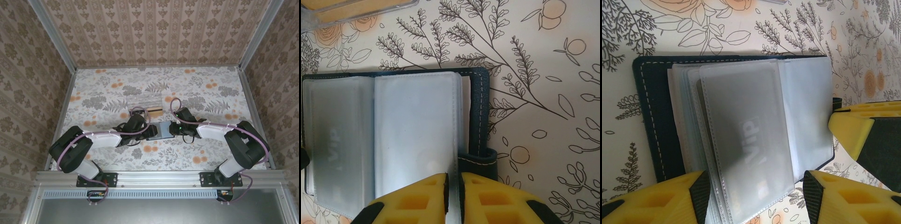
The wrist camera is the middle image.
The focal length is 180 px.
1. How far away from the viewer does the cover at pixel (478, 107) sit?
9.2 cm
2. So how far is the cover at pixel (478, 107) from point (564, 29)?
5.2 cm
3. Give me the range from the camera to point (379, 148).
11.2 cm
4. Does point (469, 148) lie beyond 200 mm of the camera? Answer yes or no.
No
